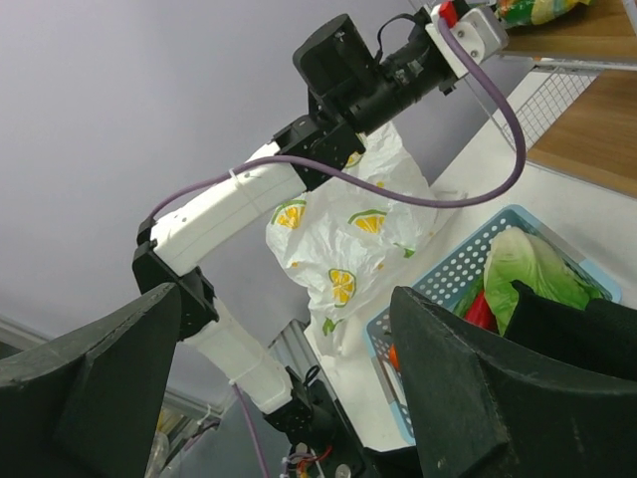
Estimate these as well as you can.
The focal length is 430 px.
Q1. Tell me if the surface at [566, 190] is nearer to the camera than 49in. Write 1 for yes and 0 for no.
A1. 1

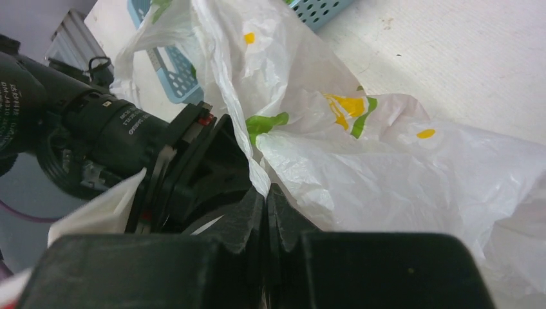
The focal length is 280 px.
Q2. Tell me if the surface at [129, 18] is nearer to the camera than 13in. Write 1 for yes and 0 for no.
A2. 0

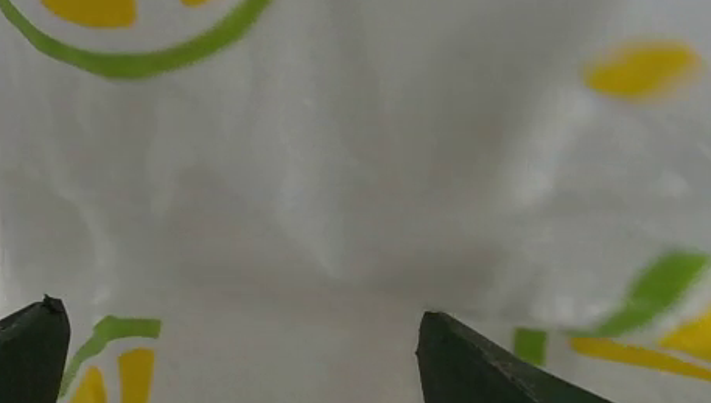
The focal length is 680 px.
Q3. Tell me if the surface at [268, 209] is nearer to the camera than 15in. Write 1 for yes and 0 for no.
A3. 1

